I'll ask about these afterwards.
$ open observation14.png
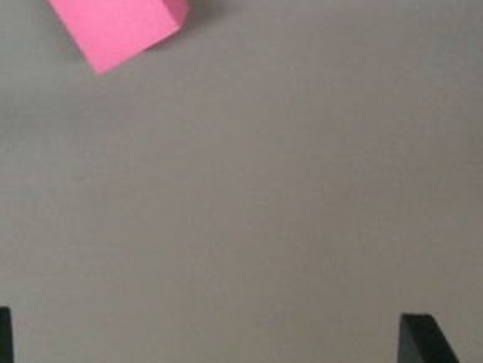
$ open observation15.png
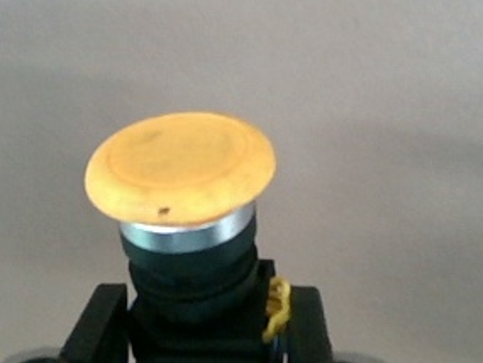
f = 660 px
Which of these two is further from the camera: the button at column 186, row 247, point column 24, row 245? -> Point column 24, row 245
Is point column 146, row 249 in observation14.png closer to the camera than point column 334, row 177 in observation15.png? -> No
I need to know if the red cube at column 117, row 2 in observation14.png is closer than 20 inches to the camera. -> Yes
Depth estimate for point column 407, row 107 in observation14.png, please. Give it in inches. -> Roughly 18 inches
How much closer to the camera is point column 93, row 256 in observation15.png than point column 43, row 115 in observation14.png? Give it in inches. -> 8 inches
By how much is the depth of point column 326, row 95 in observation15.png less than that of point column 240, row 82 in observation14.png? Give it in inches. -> 8 inches
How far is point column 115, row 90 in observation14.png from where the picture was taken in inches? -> Roughly 18 inches
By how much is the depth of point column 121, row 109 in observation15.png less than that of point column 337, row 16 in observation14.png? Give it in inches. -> 7 inches
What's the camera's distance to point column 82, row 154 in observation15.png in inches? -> Roughly 11 inches
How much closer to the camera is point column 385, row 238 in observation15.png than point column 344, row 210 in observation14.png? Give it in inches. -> 9 inches
